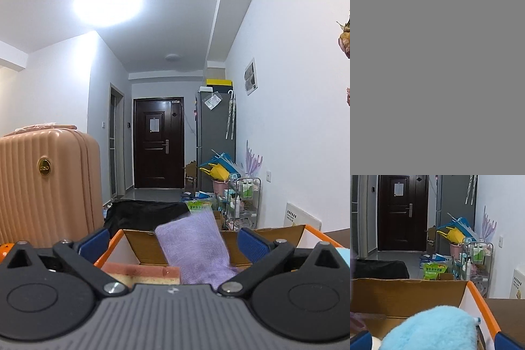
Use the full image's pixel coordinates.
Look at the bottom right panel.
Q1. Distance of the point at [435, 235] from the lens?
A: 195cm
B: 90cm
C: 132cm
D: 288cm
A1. D: 288cm

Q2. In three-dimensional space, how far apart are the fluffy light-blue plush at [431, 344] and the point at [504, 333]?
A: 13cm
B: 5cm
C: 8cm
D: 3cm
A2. B: 5cm

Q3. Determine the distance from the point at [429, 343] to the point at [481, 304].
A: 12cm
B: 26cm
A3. A: 12cm

